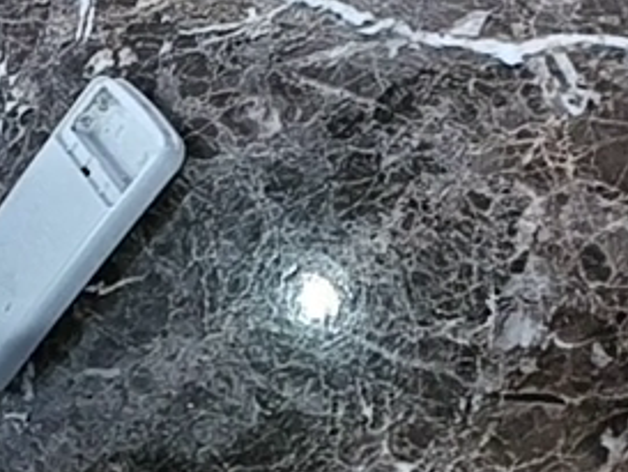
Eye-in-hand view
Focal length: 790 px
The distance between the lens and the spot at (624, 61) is 21.8cm.
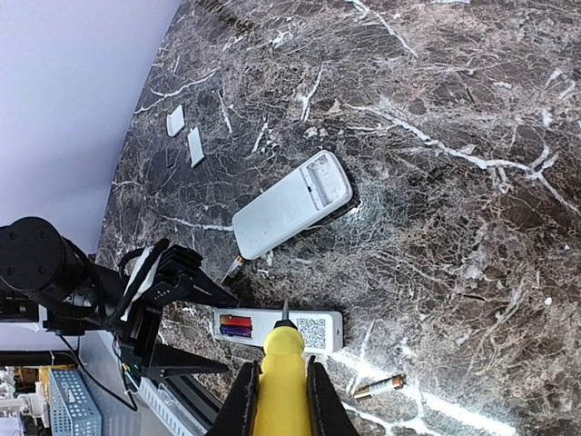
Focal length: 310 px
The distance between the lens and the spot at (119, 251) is 54.2cm.
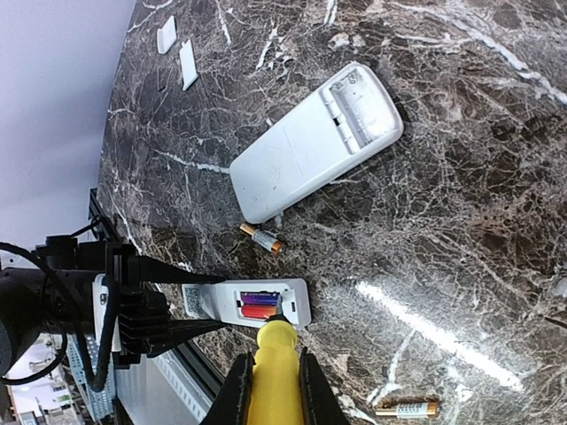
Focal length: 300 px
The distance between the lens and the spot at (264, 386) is 7.2cm.
